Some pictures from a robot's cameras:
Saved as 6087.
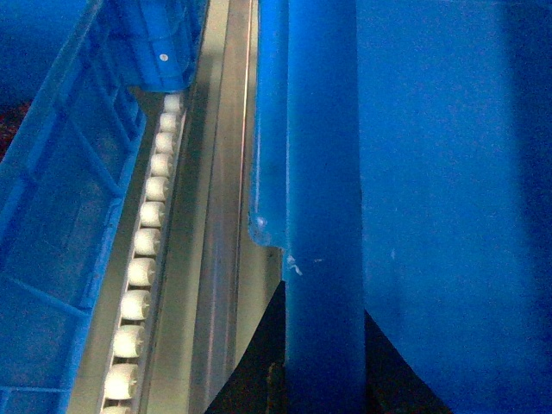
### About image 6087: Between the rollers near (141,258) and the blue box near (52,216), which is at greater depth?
The rollers

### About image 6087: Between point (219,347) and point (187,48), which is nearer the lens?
Point (219,347)

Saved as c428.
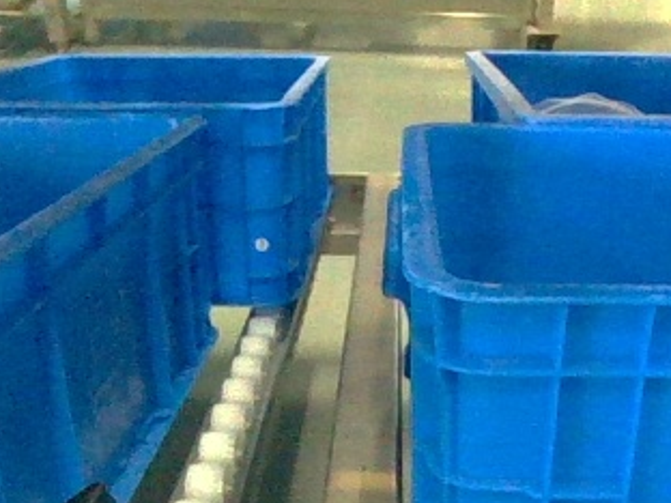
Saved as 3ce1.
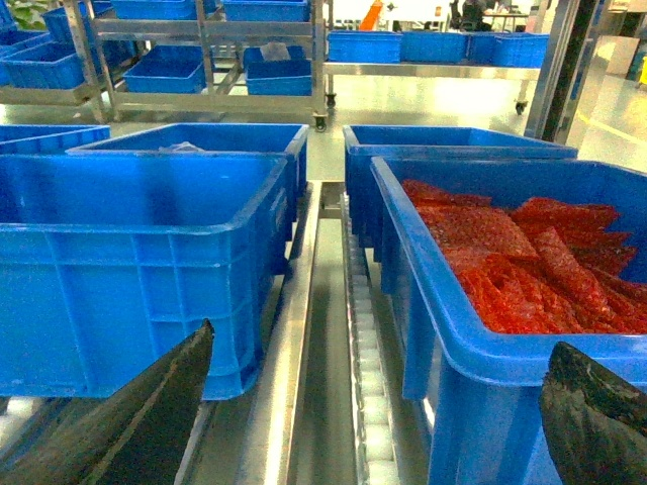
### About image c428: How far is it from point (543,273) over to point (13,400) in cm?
39.1 centimetres

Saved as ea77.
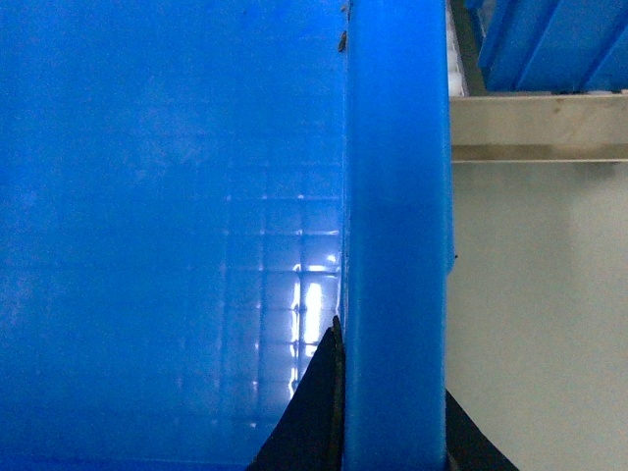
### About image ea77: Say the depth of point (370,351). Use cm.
6.6 centimetres

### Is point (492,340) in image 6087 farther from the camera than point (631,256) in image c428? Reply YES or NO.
NO

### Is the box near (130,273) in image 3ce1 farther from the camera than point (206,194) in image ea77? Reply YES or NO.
YES

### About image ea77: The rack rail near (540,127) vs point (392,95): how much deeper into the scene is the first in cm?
32.7 centimetres

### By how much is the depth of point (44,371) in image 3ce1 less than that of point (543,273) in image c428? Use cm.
27.5 centimetres

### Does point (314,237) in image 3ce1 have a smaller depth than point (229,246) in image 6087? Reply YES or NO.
NO

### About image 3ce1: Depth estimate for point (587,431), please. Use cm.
7.9 centimetres

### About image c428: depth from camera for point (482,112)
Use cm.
81.4 centimetres

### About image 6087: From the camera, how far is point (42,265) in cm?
27.1 centimetres

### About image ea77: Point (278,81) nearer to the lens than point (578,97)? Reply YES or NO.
YES

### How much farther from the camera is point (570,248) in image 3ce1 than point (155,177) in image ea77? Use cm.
28.2 centimetres

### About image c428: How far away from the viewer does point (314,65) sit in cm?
88.9 centimetres

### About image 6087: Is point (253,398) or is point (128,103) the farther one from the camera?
Point (128,103)

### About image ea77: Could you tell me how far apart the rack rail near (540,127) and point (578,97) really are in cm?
4.0 centimetres

